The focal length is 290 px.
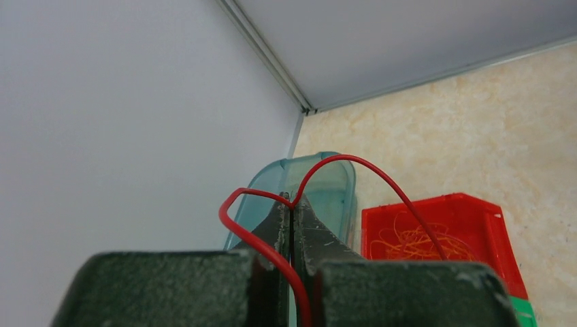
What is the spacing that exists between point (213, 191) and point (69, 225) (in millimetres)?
243

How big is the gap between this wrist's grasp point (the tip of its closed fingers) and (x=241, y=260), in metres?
0.114

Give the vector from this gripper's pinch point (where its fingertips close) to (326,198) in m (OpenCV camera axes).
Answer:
(0.069, 0.053, 0.457)

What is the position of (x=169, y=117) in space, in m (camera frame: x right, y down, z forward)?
(-0.221, -0.082, 0.521)

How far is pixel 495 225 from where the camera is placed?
1.240 feet

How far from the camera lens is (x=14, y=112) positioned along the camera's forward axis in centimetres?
35.3

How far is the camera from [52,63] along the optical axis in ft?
1.284

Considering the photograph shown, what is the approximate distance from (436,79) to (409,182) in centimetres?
27.0

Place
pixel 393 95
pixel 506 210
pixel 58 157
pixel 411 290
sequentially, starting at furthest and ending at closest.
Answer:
pixel 393 95
pixel 506 210
pixel 58 157
pixel 411 290

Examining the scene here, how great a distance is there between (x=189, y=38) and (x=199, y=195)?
1.028 ft

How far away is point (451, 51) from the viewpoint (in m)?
0.647

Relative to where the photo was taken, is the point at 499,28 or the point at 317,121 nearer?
the point at 499,28

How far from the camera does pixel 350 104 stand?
74.5 cm

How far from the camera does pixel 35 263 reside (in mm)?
346

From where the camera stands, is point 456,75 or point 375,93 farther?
point 375,93

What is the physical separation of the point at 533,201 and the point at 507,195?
0.102 feet

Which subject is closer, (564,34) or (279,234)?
(279,234)

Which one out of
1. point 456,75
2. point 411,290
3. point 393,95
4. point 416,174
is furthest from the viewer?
point 393,95

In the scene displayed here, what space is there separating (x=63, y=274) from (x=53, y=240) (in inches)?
1.80

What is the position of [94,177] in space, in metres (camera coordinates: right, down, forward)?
(-0.280, 0.020, 0.410)

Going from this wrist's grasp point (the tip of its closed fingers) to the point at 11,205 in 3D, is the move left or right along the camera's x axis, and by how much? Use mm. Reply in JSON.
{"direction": "left", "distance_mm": 328}

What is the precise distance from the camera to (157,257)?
34 mm

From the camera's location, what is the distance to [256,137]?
70.2 centimetres

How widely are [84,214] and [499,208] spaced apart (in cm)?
55.8

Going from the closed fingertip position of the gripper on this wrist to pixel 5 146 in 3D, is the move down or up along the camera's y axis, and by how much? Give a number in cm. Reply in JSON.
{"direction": "up", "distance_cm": 4.0}

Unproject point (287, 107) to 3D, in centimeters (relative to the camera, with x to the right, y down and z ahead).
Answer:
(-1.6, -15.6, 82.9)

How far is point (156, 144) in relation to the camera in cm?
49.3
